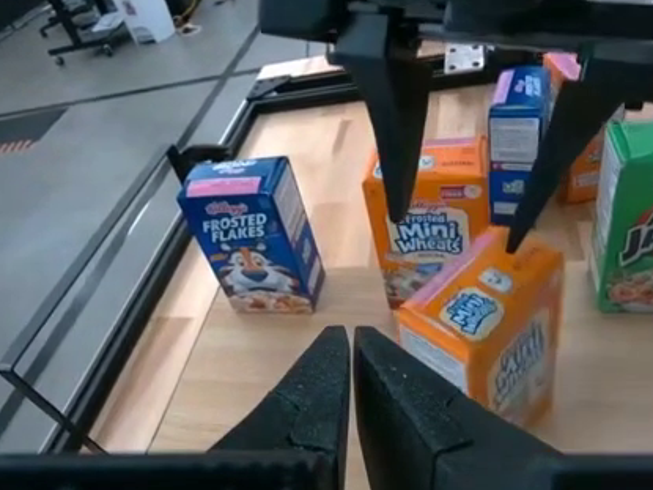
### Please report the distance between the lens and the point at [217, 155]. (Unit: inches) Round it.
About 26 in.

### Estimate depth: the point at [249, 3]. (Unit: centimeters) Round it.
Looks like 407 cm.

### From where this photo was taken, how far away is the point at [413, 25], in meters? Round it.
Roughly 0.20 m.

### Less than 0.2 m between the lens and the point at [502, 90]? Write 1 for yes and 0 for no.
0

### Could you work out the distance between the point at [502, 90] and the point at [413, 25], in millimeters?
Roughly 248 mm in a straight line.

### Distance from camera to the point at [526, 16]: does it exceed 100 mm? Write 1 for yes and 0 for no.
1

